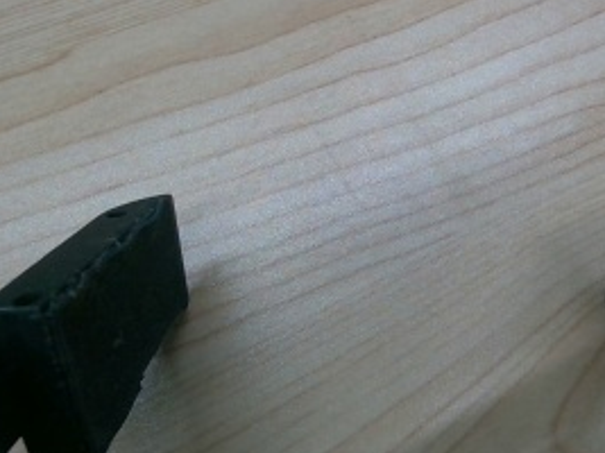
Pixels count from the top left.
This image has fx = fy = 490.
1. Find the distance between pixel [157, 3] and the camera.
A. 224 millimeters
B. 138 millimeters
B
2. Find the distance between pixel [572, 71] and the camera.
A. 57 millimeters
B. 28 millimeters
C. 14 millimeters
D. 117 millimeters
D
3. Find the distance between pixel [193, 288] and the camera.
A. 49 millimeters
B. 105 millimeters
B
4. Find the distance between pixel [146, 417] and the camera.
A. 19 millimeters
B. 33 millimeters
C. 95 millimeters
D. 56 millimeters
C
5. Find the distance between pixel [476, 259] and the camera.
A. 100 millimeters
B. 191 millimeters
A
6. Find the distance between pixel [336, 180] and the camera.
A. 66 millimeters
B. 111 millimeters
B
